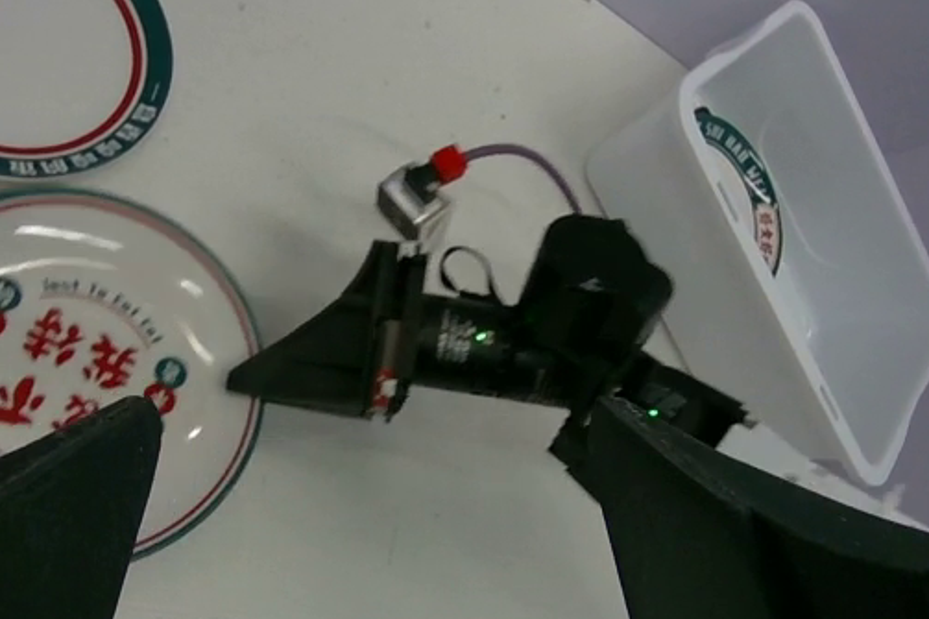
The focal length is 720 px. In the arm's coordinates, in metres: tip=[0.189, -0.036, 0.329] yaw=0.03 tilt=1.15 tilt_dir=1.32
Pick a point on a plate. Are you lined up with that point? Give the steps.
Plate: pixel (32, 307)
Spot straight below the gripper: (91, 447)
Error right in the image: about -0.040 m
Error up in the image: about 0.081 m
Image right, in the arm's axes = (cos(yaw), sin(yaw)) = (cos(0.03), sin(0.03)) = (1.000, 0.030)
Image up, in the arm's axes = (-sin(yaw), cos(yaw)) = (-0.030, 1.000)
Move = error right * image right + error up * image up = -0.040 * (1.000, 0.030) + 0.081 * (-0.030, 1.000) = (-0.042, 0.080) m
New position = tip + move = (0.189, -0.036) + (-0.042, 0.080) = (0.147, 0.044) m
Distance to move = sqrt((-0.042)^2 + 0.080^2) = 0.090 m
Lined up (within 0.02 m)? 0.090 >= 0.02, so no
